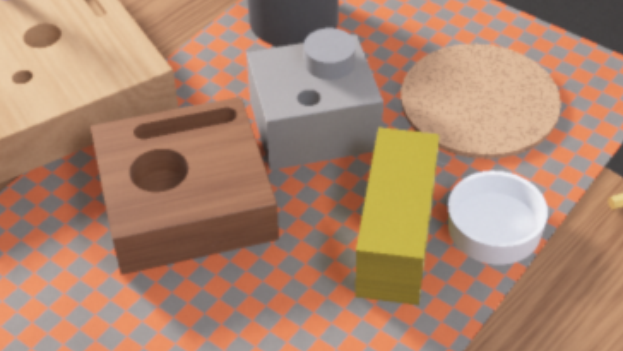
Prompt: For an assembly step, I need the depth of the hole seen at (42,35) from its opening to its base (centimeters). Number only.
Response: 1.2

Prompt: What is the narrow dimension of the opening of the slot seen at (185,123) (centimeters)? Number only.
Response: 1.2

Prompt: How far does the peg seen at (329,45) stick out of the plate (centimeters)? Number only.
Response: 1.3

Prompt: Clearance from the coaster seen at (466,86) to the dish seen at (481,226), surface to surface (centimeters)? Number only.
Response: 2.5

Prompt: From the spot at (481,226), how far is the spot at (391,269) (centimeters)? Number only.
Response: 7.3

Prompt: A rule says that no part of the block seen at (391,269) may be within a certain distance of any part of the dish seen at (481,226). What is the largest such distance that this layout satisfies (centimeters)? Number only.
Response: 0.9

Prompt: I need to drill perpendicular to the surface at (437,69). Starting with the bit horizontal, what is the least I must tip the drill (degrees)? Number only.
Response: 90

